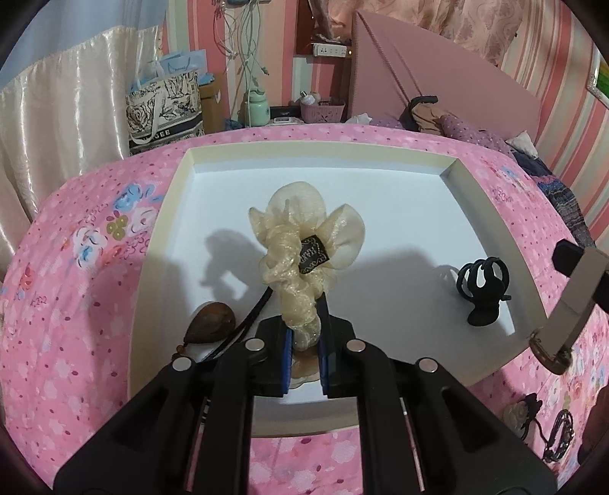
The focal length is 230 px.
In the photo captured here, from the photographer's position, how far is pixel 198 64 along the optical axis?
0.646 metres

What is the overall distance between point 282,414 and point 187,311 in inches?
3.68

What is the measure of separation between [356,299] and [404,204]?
0.121 meters

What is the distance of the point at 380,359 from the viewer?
67 millimetres

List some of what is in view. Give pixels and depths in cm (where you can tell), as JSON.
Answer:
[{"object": "white shallow tray", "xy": [320, 160], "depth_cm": 23.7}, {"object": "black cord", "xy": [211, 324]}, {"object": "beige organza scrunchie", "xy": [305, 236], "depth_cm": 10.6}, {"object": "printed tote bag", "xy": [164, 110], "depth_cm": 46.6}, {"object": "pink basket", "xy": [324, 110], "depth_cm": 90.3}]

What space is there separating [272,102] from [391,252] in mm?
988

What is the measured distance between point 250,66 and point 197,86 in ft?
1.179

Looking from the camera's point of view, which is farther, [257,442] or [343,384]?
[257,442]

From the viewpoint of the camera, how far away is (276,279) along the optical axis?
0.289 ft

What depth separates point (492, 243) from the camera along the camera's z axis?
0.198 m

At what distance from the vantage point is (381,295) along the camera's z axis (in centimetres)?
16.4

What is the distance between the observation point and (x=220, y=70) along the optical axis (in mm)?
731

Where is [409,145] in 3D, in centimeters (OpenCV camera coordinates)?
(14.8, -13.8, 28.7)

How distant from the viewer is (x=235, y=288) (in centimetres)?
15.9

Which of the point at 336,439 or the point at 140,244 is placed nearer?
the point at 336,439

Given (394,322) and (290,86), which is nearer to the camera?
(394,322)

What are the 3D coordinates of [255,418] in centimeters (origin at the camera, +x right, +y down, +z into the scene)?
(-2.8, 10.2, 10.8)

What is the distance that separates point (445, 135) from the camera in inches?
31.56
